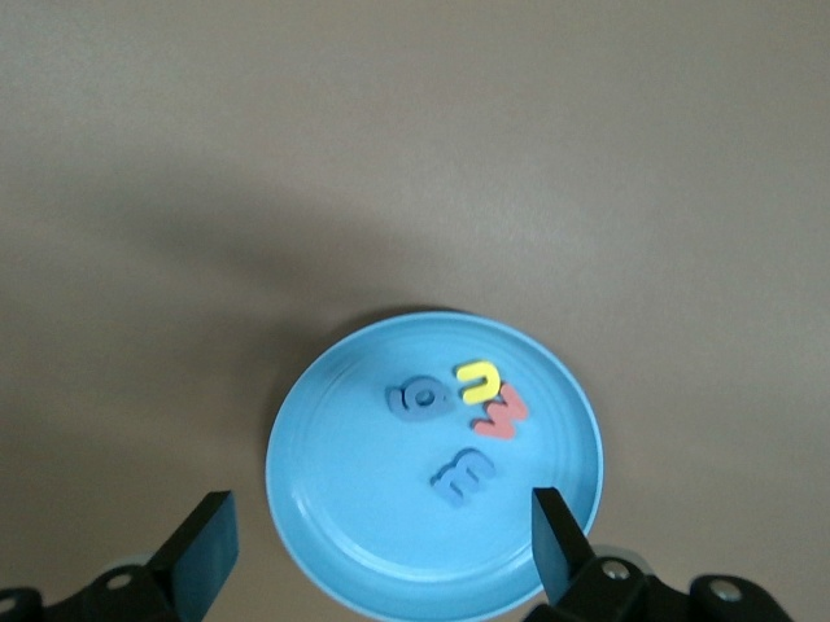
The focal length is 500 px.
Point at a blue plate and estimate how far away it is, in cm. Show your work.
Pixel: (398, 482)
Endpoints: (266, 467), (602, 467)
Size in the image = 602 − 266 = 336 px
Actual size ≈ 19.6 cm
Distance = focal length × actual size / size in the image = 500 × 19.6 / 336 = 29.2 cm
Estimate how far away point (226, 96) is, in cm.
27.9
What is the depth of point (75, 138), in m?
0.280
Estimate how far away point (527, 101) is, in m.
0.284
